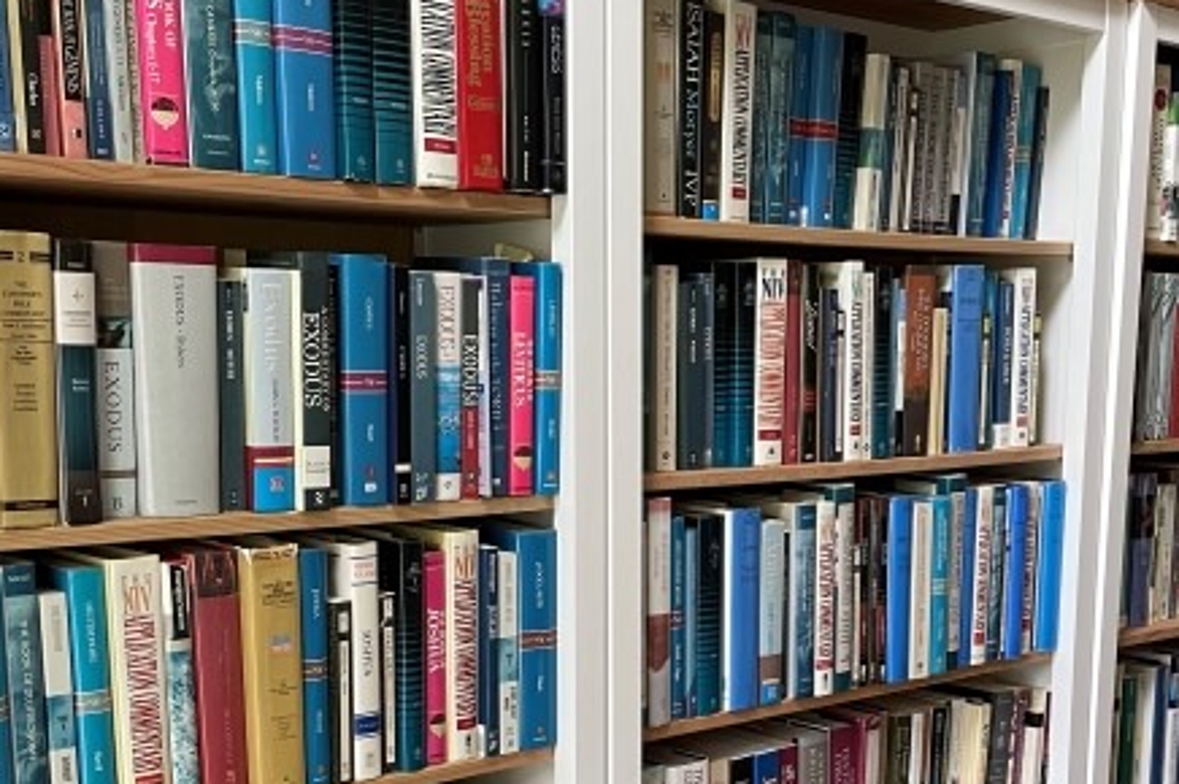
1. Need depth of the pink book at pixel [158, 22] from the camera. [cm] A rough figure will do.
183 centimeters
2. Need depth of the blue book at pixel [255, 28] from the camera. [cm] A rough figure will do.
188 centimeters
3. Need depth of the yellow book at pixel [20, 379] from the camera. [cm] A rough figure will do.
180 centimeters
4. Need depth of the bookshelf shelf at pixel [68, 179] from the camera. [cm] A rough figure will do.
181 centimeters
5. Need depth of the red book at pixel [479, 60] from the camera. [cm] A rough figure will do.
199 centimeters
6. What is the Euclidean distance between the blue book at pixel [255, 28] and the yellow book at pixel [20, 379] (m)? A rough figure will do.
0.37 meters
